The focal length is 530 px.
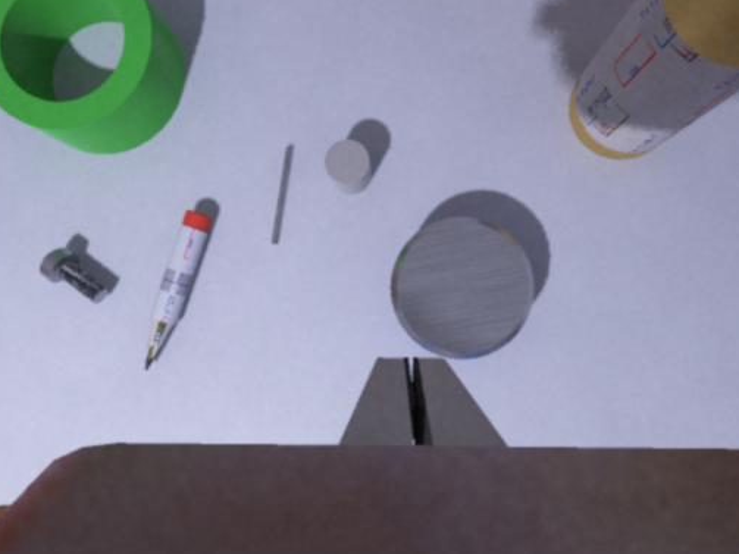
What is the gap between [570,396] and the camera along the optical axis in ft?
1.10

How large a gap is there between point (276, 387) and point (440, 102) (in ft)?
0.71

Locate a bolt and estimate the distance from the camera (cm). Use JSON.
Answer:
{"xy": [69, 271], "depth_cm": 34.7}

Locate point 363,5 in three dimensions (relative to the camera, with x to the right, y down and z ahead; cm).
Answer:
(-0.4, -18.3, 36.4)

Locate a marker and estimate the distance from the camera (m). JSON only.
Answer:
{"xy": [177, 279], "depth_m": 0.341}

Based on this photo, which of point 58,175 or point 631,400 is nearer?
point 631,400

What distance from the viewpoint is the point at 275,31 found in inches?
14.45

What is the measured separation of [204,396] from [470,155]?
0.24m

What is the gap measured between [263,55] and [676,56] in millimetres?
252

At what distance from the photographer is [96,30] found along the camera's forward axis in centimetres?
37.5

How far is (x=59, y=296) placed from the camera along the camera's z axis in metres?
0.36

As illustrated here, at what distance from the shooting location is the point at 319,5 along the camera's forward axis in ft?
1.20

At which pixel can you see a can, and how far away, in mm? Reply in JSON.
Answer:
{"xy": [462, 288], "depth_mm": 310}

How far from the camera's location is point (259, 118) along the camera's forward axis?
1.191 ft

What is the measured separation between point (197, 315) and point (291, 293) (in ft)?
0.21

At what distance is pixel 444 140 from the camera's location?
354mm

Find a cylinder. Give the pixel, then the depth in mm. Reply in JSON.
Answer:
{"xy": [348, 166], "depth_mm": 327}

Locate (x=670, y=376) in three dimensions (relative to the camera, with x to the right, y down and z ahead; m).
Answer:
(0.192, 0.064, 0.332)

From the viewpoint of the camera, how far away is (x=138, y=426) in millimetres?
352

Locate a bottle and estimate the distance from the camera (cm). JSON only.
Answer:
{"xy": [707, 36], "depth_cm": 20.9}

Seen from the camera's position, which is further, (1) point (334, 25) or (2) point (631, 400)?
(1) point (334, 25)
